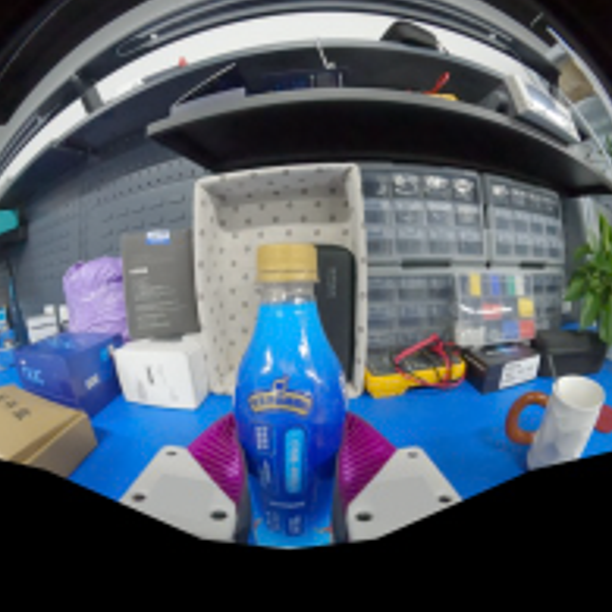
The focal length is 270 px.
Question: Depth-wise, which is further back, the blue tabletop located at (127, 428) or the point at (481, 145)?
Answer: The point at (481, 145).

Question: what depth is the pegboard located at (164, 199) at
Answer: 24.3 inches.

